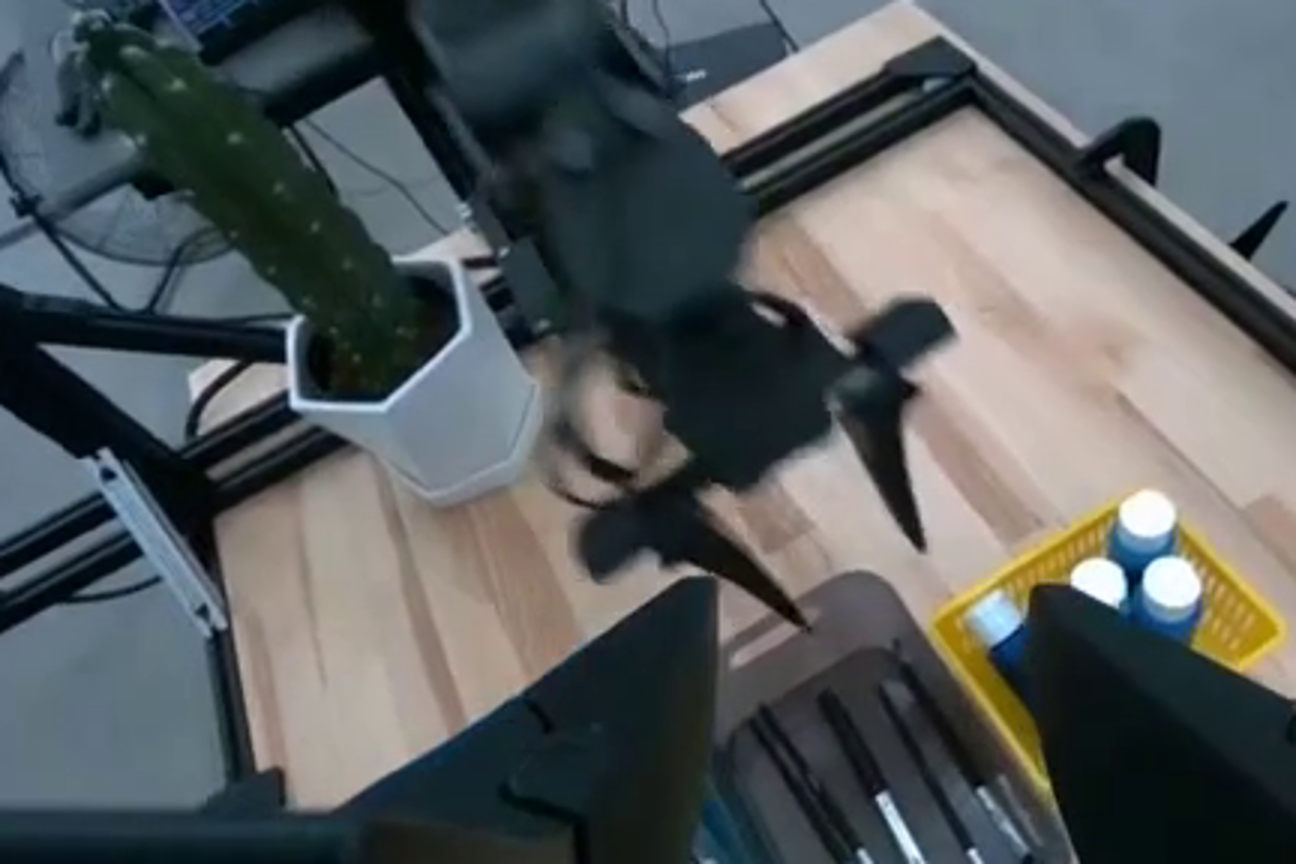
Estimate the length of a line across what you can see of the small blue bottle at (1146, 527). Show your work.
Actual size ≈ 4.3 cm
Edges: (1111, 559), (1174, 504)
Size in pixels = √((1174 − 1111)² + (559 − 504)²) = 84 px
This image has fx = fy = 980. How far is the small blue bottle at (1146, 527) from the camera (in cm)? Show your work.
Distance = focal length × actual size / size in pixels = 980 × 4.3 / 84 = 50.2 cm
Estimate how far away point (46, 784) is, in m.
1.70
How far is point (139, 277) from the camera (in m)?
2.38
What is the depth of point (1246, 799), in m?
0.06
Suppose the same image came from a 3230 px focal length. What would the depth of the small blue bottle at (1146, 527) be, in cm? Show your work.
Distance = focal length × actual size / size in pixels = 3230 × 4.3 / 84 = 165.3 cm
